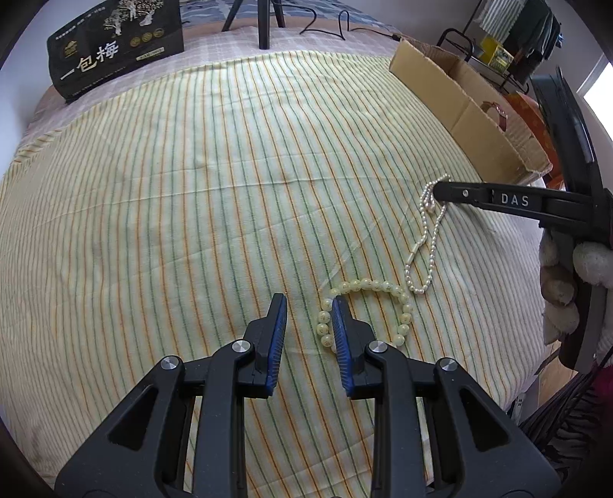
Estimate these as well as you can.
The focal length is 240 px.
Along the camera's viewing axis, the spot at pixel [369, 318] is 14 cm out.
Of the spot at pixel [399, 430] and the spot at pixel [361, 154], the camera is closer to the spot at pixel [399, 430].
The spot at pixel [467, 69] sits 26 cm from the camera.
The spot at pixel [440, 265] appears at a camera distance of 16 cm.
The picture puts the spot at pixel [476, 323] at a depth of 15 cm.
